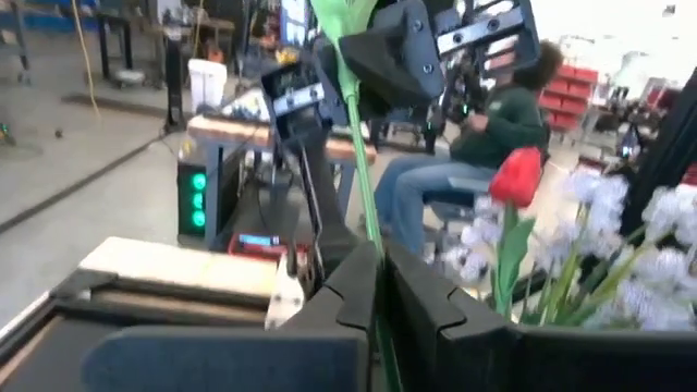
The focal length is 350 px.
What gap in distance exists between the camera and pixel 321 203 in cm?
50.7

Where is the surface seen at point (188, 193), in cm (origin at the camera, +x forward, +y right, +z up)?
(197.2, -90.7, 3.1)

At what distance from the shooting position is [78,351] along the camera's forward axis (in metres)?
0.432

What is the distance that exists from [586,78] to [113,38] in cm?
661.8

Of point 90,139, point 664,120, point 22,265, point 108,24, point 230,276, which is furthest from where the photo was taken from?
point 108,24

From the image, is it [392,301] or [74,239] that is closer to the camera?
[392,301]

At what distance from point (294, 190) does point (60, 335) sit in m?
2.095

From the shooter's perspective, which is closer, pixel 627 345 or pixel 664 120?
pixel 627 345

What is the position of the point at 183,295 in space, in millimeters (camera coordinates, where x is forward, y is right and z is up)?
(533, -254, -147)

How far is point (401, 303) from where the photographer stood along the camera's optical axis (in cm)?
8.1

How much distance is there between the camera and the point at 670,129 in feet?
1.300

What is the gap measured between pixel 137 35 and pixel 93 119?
6.329ft

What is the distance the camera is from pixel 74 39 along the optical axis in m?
5.095

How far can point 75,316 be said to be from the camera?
475 mm

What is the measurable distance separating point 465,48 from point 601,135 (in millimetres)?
5703

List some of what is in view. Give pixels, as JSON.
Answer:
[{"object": "thin green stem", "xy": [362, 173]}]

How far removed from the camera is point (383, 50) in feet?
0.588

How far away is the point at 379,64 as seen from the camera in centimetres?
17.5
